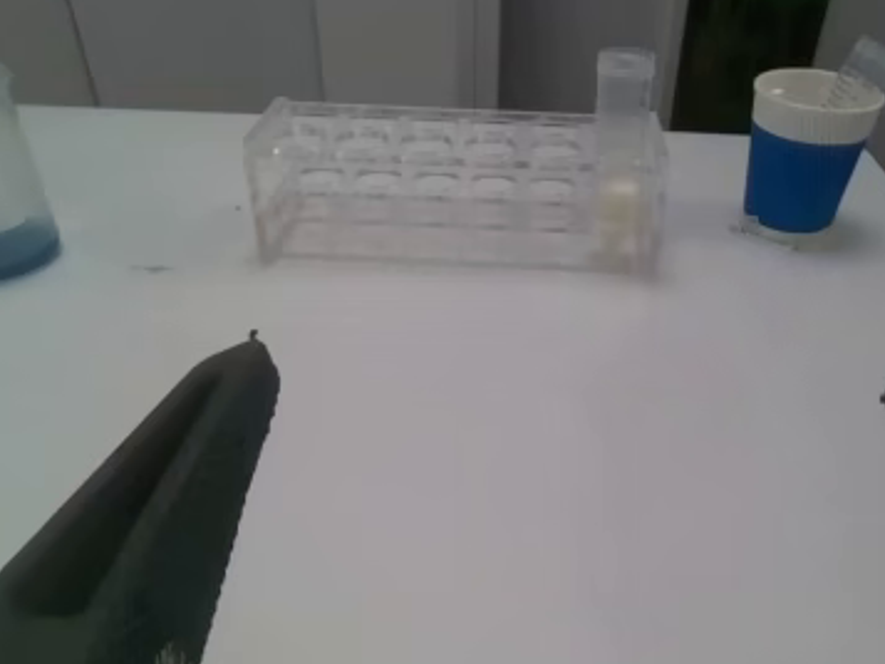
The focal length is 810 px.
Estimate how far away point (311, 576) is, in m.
0.30
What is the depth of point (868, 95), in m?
0.48
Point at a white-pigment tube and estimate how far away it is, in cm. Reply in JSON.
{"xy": [623, 164], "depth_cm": 45.0}
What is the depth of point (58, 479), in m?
0.34
